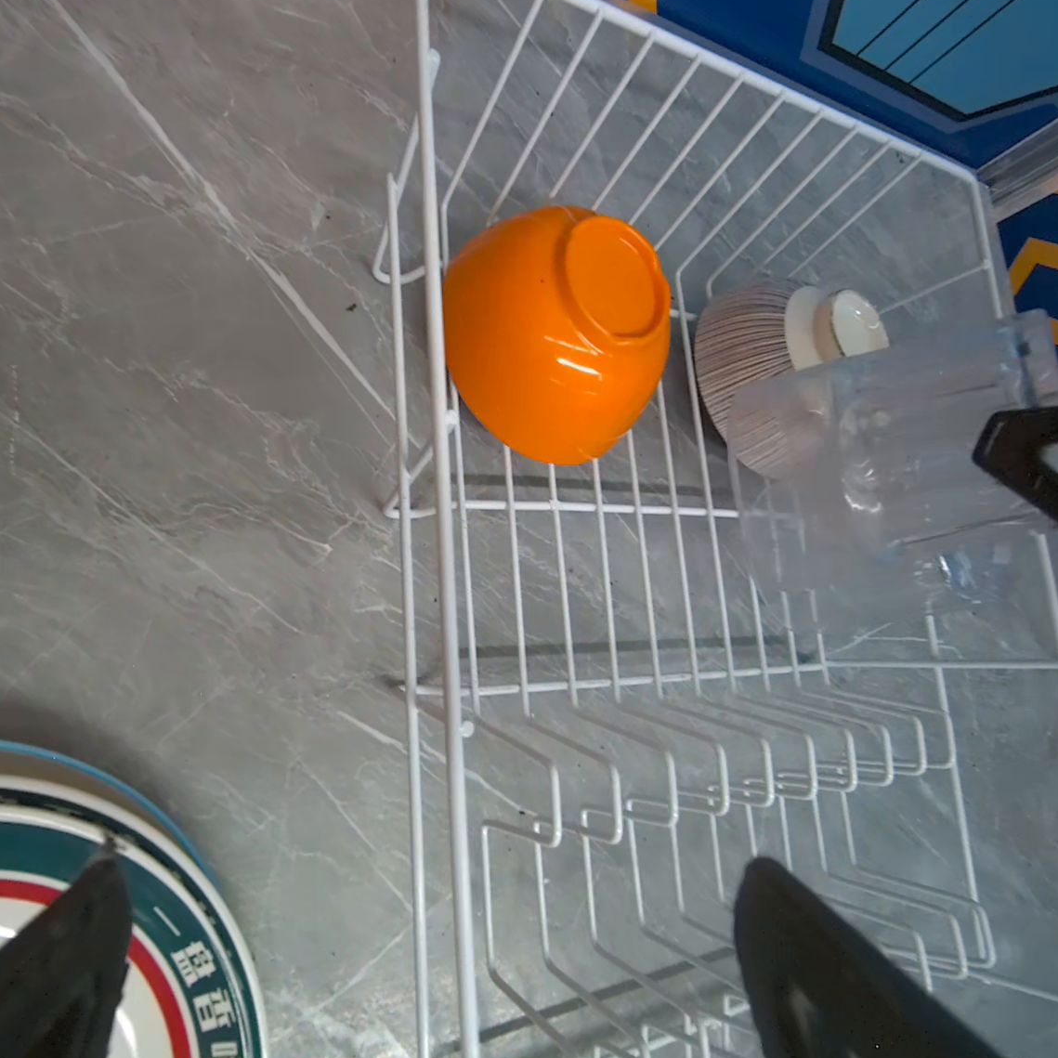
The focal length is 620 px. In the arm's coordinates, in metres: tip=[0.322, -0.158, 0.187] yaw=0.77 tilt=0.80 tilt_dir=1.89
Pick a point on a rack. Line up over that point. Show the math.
Rack: pixel (679, 723)
Where the gripper would land: (248, 778)
Offset right in the image ≈ 0.225 m
Offset up in the image ≈ 0.016 m
Image right, in the arm's axes = (cos(yaw), sin(yaw)) = (cos(0.77), sin(0.77)) = (0.718, 0.696)
Image up, in the arm's axes = (-sin(yaw), cos(yaw)) = (-0.696, 0.718)
Move = offset right × image right + offset up × image up = 0.225 × (0.718, 0.696) + 0.016 × (-0.696, 0.718) = (0.150, 0.168) m
New position = tip + move = (0.322, -0.158) + (0.150, 0.168) = (0.472, 0.010) m
Distance to move = √(0.150² + 0.168²) = 0.225 m
Already lined up (within 0.02 m)? 0.225 ≥ 0.02, so no
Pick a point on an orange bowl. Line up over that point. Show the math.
Orange bowl: pixel (555, 293)
Where the gripper would land: (248, 778)
Offset right in the image ≈ 0.098 m
Offset up in the image ≈ 0.180 m
Image right, in the arm's axes = (cos(yaw), sin(yaw)) = (cos(0.77), sin(0.77)) = (0.718, 0.696)
Image up, in the arm's axes = (-sin(yaw), cos(yaw)) = (-0.696, 0.718)
Move = offset right × image right + offset up × image up = 0.098 × (0.718, 0.696) + 0.180 × (-0.696, 0.718) = (-0.055, 0.197) m
New position = tip + move = (0.322, -0.158) + (-0.055, 0.197) = (0.267, 0.039) m
Distance to move = √((-0.055)² + 0.197²) = 0.205 m
Already lined up (within 0.02 m)? 0.205 ≥ 0.02, so no
